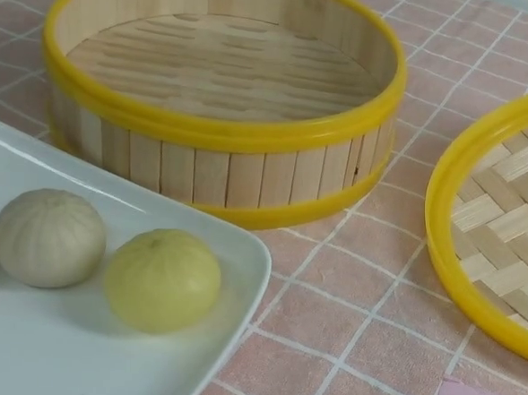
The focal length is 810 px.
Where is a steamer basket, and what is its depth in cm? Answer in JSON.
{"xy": [227, 68], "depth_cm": 55.8}
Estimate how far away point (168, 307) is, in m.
0.372
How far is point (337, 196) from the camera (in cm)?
48.3
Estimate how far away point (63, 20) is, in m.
0.511
